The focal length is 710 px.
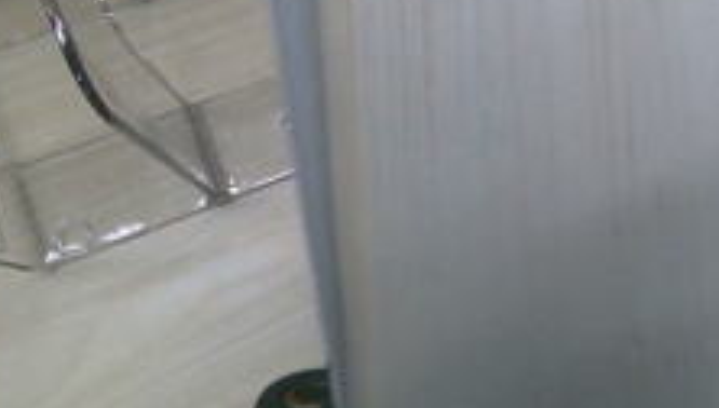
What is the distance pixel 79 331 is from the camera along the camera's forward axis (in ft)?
1.03

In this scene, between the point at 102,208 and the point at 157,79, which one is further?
the point at 102,208

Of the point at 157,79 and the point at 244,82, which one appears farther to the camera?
the point at 244,82

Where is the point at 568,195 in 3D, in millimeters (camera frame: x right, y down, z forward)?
(17, -1, 56)

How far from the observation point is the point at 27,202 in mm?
327

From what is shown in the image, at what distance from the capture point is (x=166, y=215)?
0.32 metres

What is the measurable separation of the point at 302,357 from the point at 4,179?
147 millimetres

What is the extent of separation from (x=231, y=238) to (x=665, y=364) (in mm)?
275

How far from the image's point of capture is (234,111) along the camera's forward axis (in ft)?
1.08

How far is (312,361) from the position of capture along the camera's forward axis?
30.4cm

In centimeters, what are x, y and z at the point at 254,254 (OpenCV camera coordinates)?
(-4.3, 2.2, 31.5)

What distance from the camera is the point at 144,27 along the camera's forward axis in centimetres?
34.0

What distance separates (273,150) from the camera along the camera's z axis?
323 millimetres

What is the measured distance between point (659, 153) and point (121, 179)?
0.30 m

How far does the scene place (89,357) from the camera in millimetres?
312

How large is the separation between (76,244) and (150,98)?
9.3 cm
